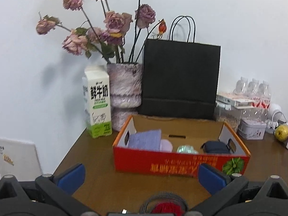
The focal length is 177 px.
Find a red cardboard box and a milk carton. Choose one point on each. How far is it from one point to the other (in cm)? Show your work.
Red cardboard box: pixel (181, 162), depth ~ 37.5 cm
Milk carton: pixel (98, 105), depth ~ 54.0 cm
Offset across the image ~ 26.3 cm
Depth offset = 54.0 - 37.5 = 16.5 cm
Straight-line distance = sqrt(offset across the image**2 + depth offset**2) = sqrt(26.3**2 + 16.5**2) = 31.0 cm
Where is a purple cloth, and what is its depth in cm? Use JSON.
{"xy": [145, 140], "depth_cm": 47.0}
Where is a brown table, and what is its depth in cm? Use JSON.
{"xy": [100, 184], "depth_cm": 36.4}
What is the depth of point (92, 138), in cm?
56.4
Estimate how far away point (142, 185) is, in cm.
36.7
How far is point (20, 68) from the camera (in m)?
0.655
